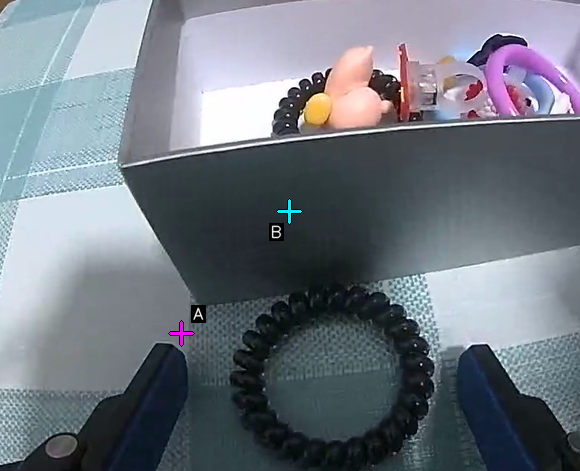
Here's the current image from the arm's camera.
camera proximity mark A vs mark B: mark B
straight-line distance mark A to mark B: 0.055 m
